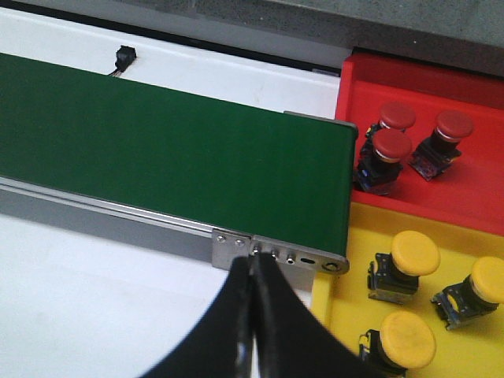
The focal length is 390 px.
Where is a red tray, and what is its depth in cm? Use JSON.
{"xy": [465, 196], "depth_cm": 43.8}
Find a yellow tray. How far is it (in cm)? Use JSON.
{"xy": [471, 350], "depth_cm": 33.7}
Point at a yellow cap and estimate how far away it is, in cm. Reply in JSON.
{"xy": [406, 338], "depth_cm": 26.5}
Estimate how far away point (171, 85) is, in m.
0.529
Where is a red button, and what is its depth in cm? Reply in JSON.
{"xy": [398, 116], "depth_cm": 39.9}
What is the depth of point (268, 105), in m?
0.517
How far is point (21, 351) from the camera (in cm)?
31.4
